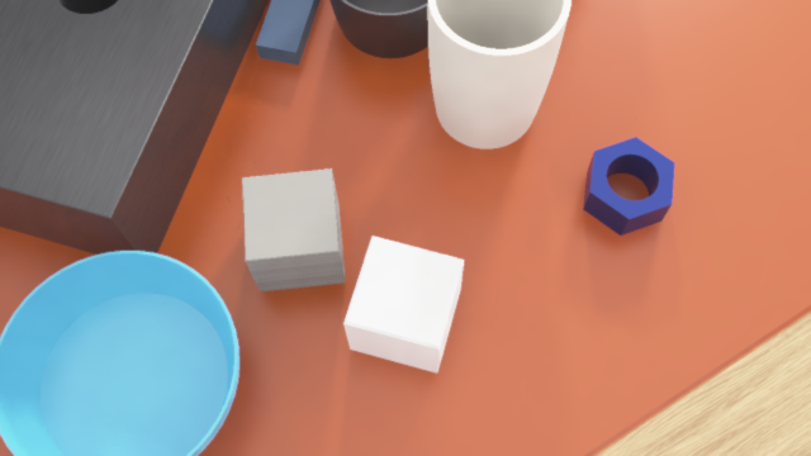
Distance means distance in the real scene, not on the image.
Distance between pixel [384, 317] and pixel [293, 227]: 59 mm
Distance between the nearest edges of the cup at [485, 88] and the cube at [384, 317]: 73 mm
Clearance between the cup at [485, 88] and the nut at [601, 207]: 35 mm
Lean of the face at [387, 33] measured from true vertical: 5°
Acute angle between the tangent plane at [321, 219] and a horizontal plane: 0°
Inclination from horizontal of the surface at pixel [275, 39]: 0°
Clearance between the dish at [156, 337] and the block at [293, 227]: 18 mm
